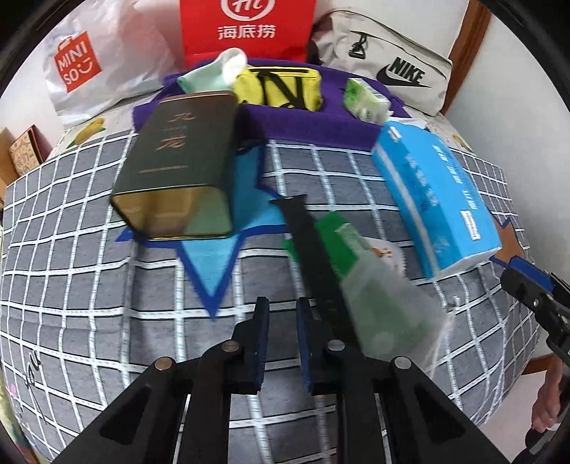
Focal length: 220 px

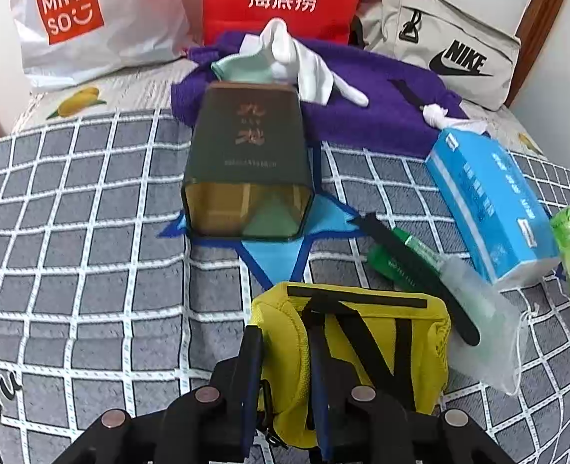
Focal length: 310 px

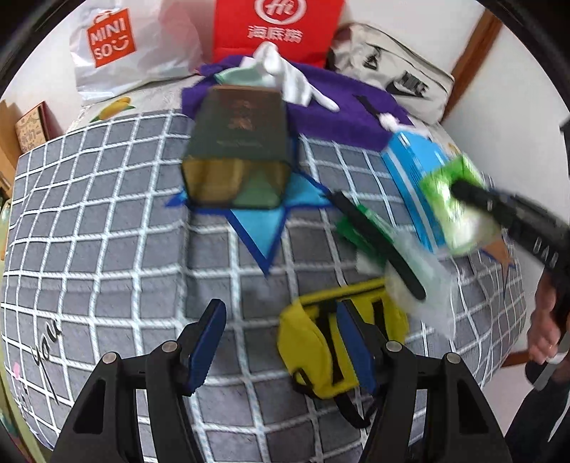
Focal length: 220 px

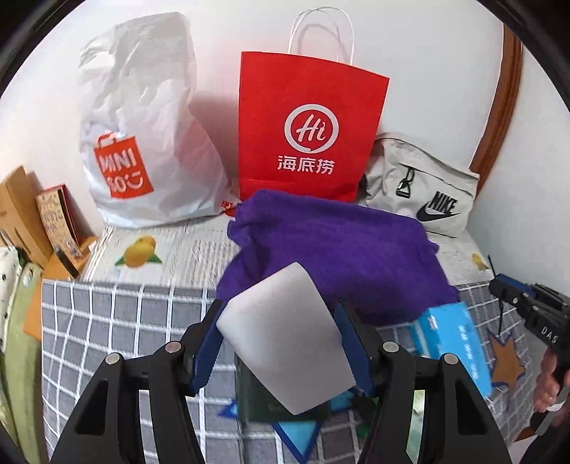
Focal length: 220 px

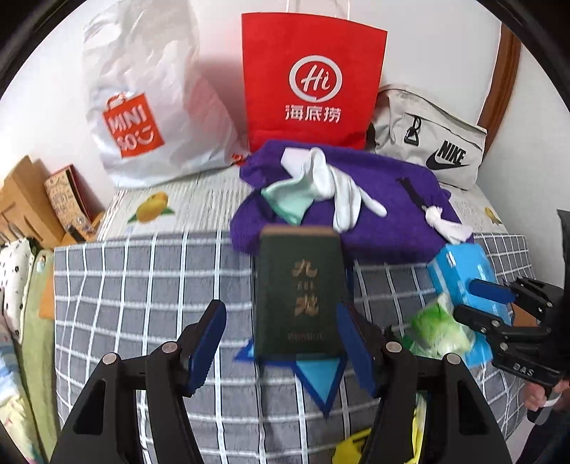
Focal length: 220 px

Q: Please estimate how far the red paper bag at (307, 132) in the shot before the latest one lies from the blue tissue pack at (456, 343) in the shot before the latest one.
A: The distance separating the red paper bag at (307, 132) in the shot before the latest one and the blue tissue pack at (456, 343) in the shot before the latest one is roughly 36.8 cm.
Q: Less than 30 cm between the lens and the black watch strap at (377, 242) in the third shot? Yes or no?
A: Yes.
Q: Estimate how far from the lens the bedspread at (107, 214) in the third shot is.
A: The bedspread at (107, 214) in the third shot lies at roughly 15.8 cm from the camera.
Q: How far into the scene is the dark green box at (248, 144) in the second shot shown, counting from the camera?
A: The dark green box at (248, 144) in the second shot shown lies at roughly 19.0 cm from the camera.
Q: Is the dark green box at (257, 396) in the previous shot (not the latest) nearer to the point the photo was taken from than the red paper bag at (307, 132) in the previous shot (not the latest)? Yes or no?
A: Yes.
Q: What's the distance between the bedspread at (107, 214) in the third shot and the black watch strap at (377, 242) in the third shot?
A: A string stretched from the bedspread at (107, 214) in the third shot to the black watch strap at (377, 242) in the third shot would measure 25.1 cm.
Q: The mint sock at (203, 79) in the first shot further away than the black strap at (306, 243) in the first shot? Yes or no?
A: Yes.
